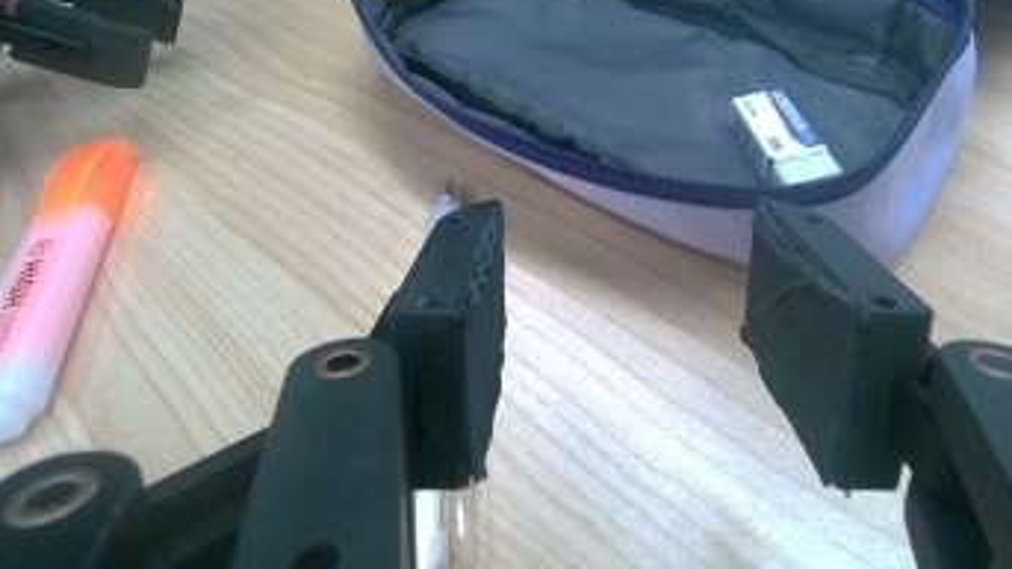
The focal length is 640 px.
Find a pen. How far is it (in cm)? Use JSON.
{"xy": [4, 372], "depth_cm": 17.4}
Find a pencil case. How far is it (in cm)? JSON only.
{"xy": [576, 25], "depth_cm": 26.5}
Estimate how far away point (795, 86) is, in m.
0.22
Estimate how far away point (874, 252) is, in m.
0.17
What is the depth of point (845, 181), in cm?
14.4
